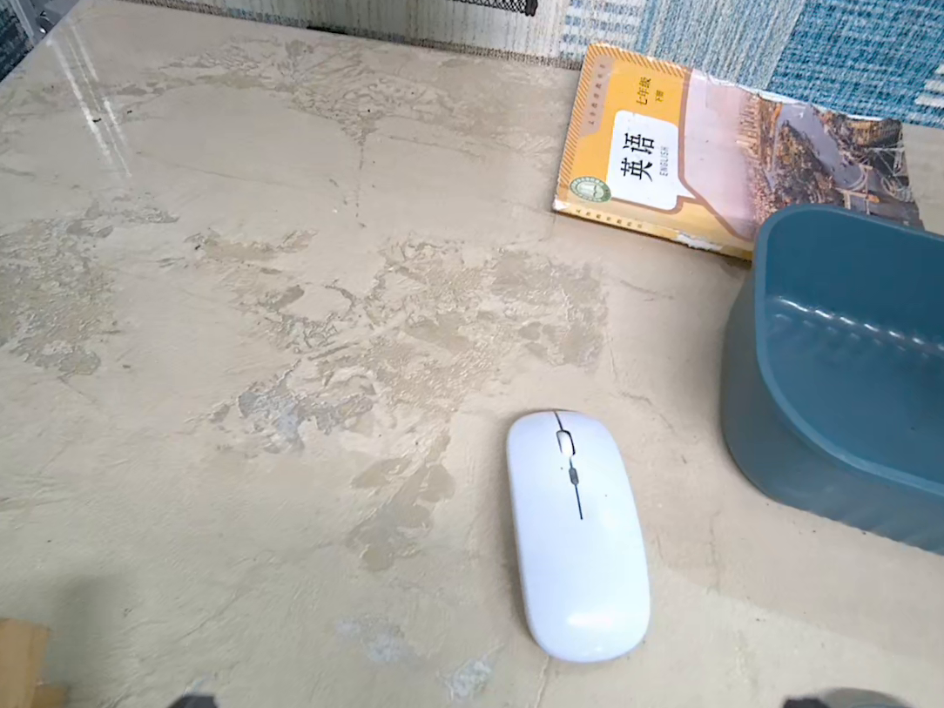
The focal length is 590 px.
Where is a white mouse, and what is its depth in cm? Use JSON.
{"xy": [569, 486], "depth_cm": 25.9}
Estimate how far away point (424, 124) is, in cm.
42.7
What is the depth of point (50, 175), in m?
0.357
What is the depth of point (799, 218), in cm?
32.0
